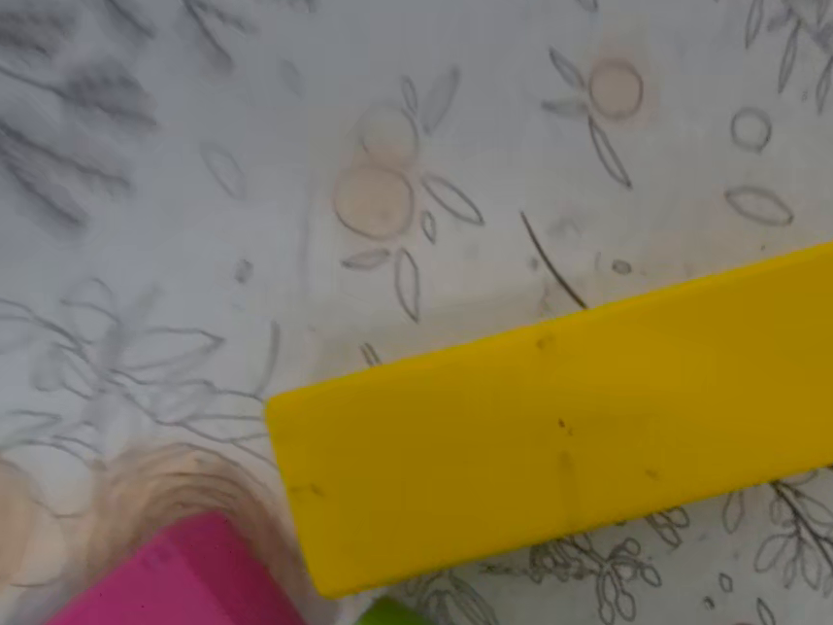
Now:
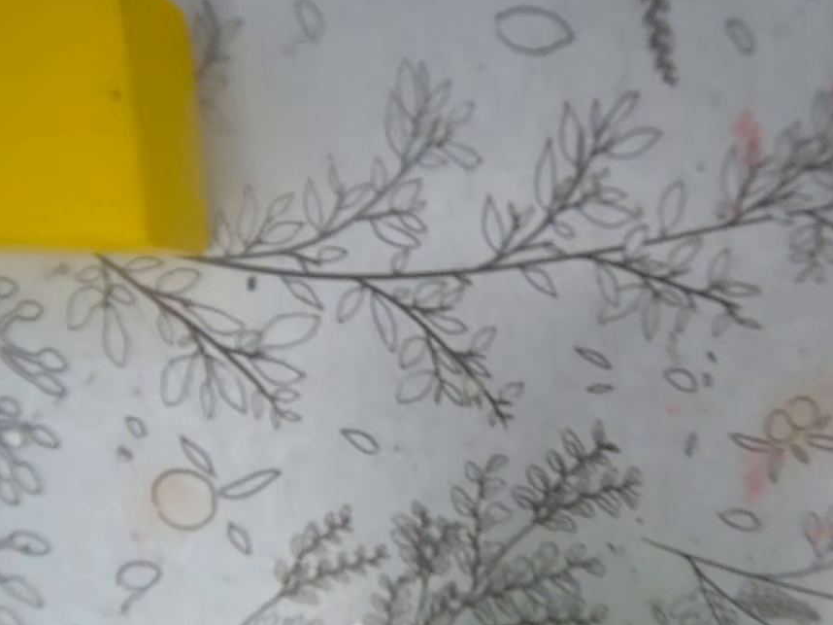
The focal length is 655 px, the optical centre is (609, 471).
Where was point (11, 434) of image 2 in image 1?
[625, 568]
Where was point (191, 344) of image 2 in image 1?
[791, 526]
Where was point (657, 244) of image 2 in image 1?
out of view
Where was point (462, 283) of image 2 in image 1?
out of view
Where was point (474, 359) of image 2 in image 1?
out of view
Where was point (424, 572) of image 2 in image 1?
out of view
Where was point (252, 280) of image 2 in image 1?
out of view
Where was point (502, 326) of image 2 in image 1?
out of view
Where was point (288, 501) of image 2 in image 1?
out of view
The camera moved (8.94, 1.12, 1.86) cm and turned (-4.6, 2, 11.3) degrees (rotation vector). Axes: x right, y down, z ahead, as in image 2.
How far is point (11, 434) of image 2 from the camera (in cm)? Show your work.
Same point in image 1: (625, 568)
Lens distortion: small
With the camera's turn undone = (625, 568) rotated by (4.6, -2, -11.3) degrees = (616, 512)
Disparity in x = 616 - 11 = 605 px
Pixels from centre = 616 - 609 = 7 px
Depth = (focal length · move right - pixels from centre · move ahead) / disparity = (655 · 8.94 - 7 · 1.86) / 605 = (5855.7 - 13.02) / 605 = 5842.68 / 605 = 9.7 cm
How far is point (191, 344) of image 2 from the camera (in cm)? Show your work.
Same point in image 1: (791, 526)
Lens distortion: small, but non-square pixels can throw off triangulation
Depth by eye ≈ 9.6 cm
